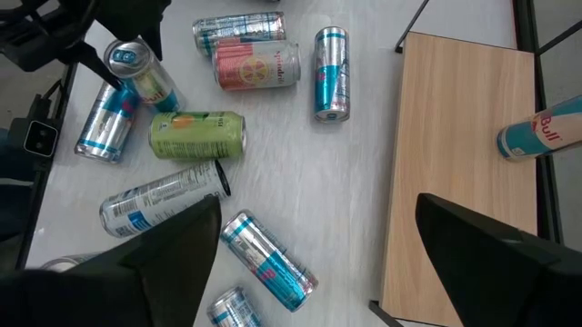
> Answer down or up: on screen, which way is the green can at [191, 135] from the blue-tabbed can at [332, 39]?
down
> What horizontal direction, left or right, takes the blue-tabbed can at [332, 39] to the green can at [191, 135] in this picture?
left
